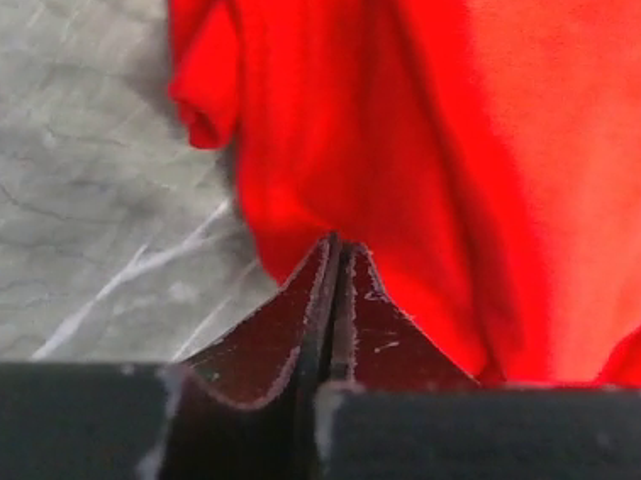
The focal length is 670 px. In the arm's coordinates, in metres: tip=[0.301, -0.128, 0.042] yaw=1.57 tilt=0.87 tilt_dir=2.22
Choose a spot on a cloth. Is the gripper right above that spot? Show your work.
Cloth: at (516, 22)
Where the gripper would land: (305, 233)
Gap right in the image ≈ 0.011 m
Gap up in the image ≈ 0.055 m
Image right, in the arm's axes = (cos(yaw), sin(yaw)) = (cos(1.57), sin(1.57)) = (0.001, 1.000)
Image up, in the arm's axes = (-sin(yaw), cos(yaw)) = (-1.000, 0.001)
Move = gap right · image right + gap up · image up = 0.011 · (0.001, 1.000) + 0.055 · (-1.000, 0.001) = (-0.055, 0.011) m
Target = tip + move = (0.301, -0.128) + (-0.055, 0.011) = (0.246, -0.117) m
Length of the move = √((-0.055)² + 0.011²) = 0.056 m
Lined up (within 0.02 m)? 0.056 ≥ 0.02, so no
